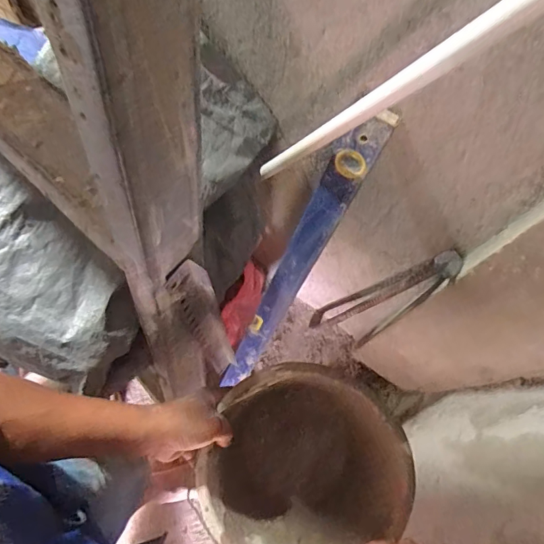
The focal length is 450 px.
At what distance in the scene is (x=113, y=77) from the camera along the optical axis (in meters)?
0.216

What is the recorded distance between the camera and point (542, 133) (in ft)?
1.396

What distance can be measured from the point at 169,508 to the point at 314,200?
994mm

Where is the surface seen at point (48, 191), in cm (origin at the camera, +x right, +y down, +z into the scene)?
(-20.0, -7.2, 39.4)

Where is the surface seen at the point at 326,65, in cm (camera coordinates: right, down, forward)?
(6.1, -23.5, 52.1)

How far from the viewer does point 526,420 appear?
641 millimetres

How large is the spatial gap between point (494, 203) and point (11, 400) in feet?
1.828

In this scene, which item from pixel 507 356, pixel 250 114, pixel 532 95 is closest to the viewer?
pixel 532 95

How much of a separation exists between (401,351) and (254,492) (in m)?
0.536

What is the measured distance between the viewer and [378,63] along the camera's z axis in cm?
46.3

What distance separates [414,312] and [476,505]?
31.3cm

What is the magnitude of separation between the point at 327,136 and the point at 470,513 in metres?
0.532

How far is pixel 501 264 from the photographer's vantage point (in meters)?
0.537

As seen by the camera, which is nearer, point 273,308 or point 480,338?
point 480,338

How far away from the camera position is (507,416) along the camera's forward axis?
69.8cm

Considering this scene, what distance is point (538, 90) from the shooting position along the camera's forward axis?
15.39 inches

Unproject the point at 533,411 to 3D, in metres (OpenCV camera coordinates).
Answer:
(0.360, 0.193, 0.641)

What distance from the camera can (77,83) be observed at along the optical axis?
0.730ft

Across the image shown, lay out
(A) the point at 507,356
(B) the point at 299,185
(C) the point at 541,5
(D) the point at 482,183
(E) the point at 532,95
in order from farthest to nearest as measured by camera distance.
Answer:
(B) the point at 299,185 > (A) the point at 507,356 > (D) the point at 482,183 > (E) the point at 532,95 > (C) the point at 541,5

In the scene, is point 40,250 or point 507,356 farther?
point 507,356

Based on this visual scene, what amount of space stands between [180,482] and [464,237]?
3.060 ft

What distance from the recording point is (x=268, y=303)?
2.751 feet

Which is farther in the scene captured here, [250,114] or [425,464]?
[425,464]
